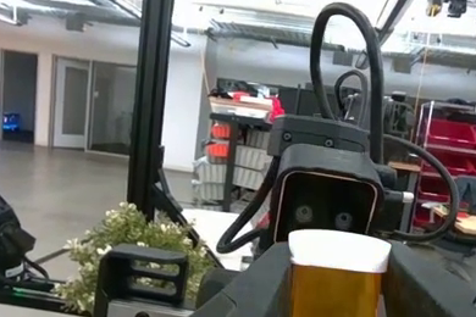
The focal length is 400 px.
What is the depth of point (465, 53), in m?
4.792
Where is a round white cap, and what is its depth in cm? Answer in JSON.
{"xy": [331, 249], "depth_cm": 9.8}
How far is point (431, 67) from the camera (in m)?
4.888
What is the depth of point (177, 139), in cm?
505.9
